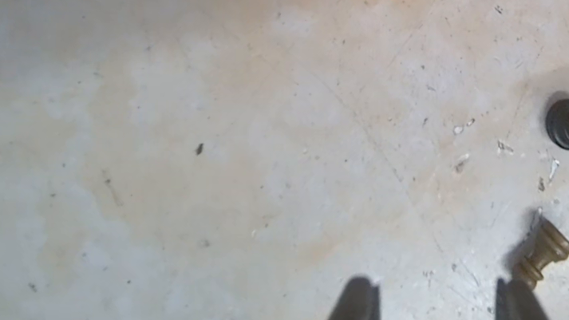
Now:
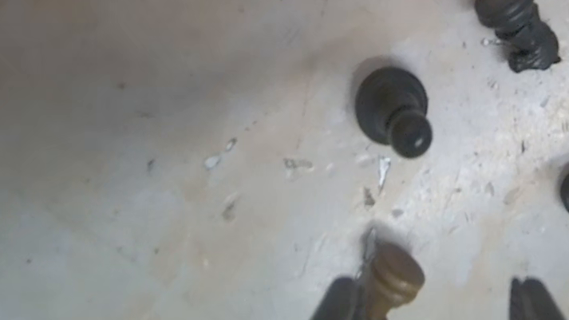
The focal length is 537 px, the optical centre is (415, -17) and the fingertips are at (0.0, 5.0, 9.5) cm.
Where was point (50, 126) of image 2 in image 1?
[380, 80]
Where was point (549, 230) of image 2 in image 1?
out of view
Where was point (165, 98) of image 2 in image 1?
[443, 81]
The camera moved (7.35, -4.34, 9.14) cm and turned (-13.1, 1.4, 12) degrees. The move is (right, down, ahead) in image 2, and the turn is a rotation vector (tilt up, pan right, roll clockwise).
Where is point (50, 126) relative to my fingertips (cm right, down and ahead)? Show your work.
Match in image 1: (380, 80)
Lens distortion: small
With the camera's turn undone = (380, 80) rotated by (13.1, -1.4, -12) degrees = (375, -36)
Shift in x = 375 - 50 = 325 px
Pixels from centre = 375 - 415 = -40 px
Depth = (focal length * move right - pixels from centre * move ahead) / shift = (537 * 7.35 - (-40) * 9.14) / 325 = (3946.95 - (-365.6)) / 325 = 4312.55 / 325 = 13.3 cm
Right of the camera: about -9.1 cm
Down from the camera: about 3.3 cm
From the fingertips = (right, down, depth) - fingertips = (-9.1, 3.3, 13.3) - (0.0, 5.0, 9.5) = (-9.1, -1.7, 3.8) cm
Between the fingers? no
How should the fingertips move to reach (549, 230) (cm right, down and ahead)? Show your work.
Match in image 1: out of view, so can't triangulate
Estimated depth: about 17.5 cm
Right of the camera: about 4.3 cm
Down from the camera: about 7.5 cm
From the fingertips = (right, down, depth) - fingertips = (4.3, 7.5, 17.5) - (0.0, 5.0, 9.5) = (4.3, 2.5, 8.0) cm
Between the fingers? no
